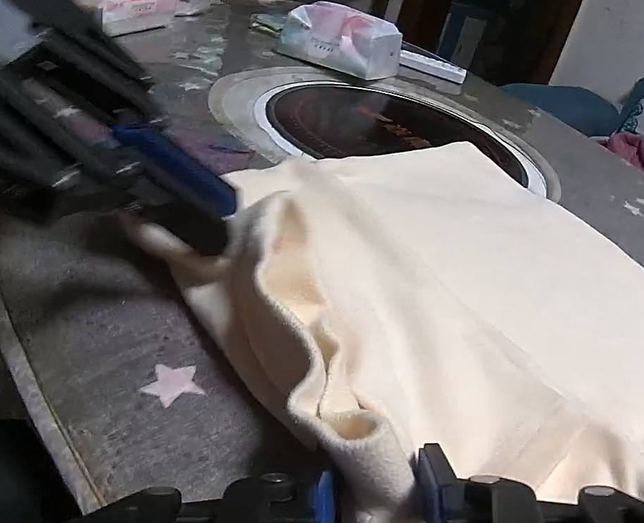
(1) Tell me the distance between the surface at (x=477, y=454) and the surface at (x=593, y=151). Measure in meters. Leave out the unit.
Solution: 0.538
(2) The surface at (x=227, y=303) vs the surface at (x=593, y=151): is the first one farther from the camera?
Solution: No
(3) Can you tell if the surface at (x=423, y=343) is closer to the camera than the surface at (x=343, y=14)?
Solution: Yes
